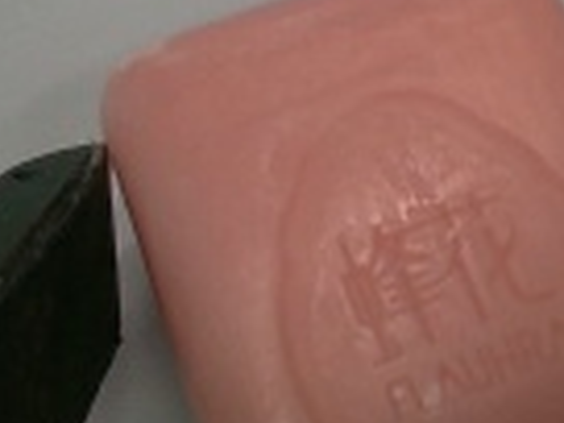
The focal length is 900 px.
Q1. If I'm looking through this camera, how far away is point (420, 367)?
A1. 81 mm

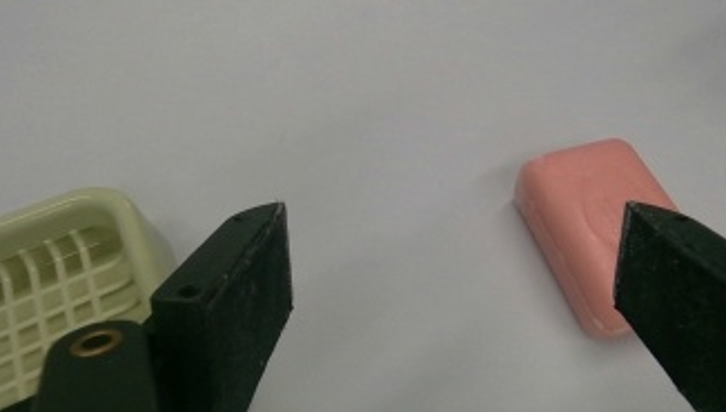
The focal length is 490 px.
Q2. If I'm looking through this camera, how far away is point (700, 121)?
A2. 241 mm

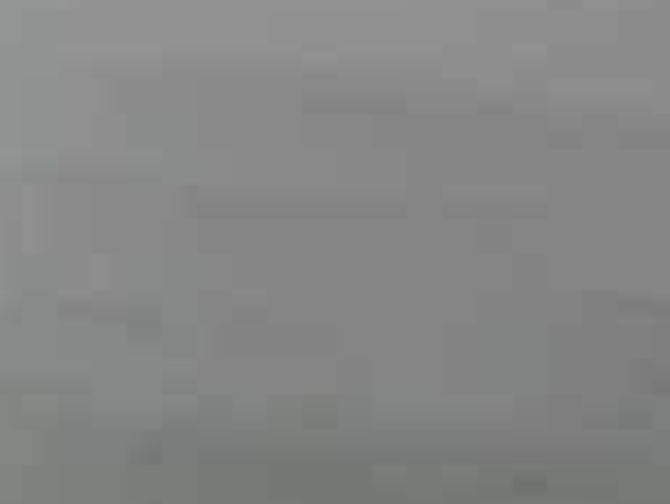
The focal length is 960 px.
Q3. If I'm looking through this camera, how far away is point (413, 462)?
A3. 124 mm

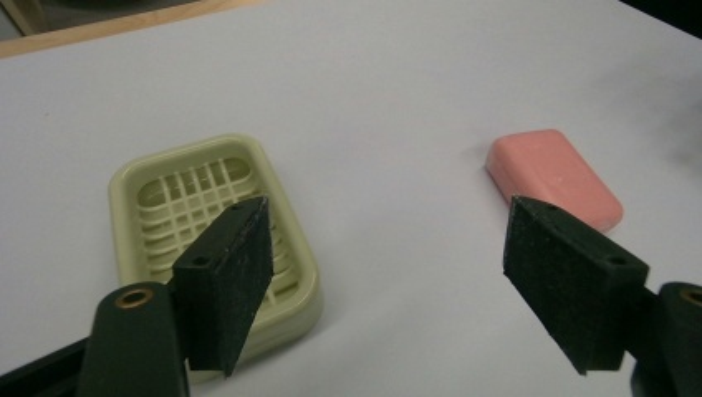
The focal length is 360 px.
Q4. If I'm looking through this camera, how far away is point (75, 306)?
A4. 184 mm

